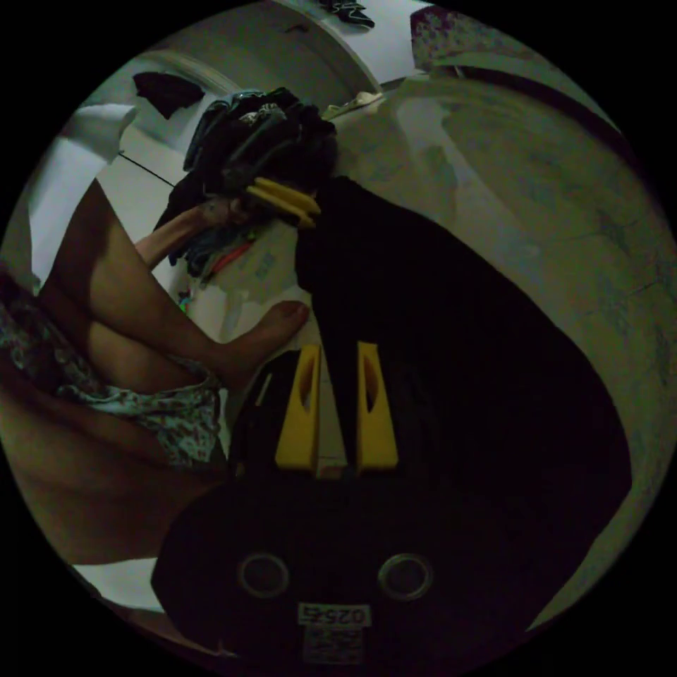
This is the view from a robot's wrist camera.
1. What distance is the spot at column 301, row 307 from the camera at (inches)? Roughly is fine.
19
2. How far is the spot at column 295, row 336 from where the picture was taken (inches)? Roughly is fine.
19
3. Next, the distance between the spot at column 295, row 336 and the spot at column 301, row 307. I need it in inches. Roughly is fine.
3
